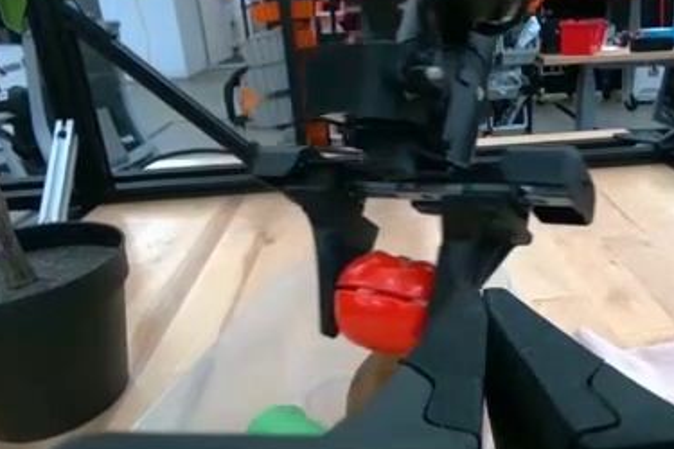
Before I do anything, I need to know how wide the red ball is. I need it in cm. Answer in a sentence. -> It measures about 4.4 cm.
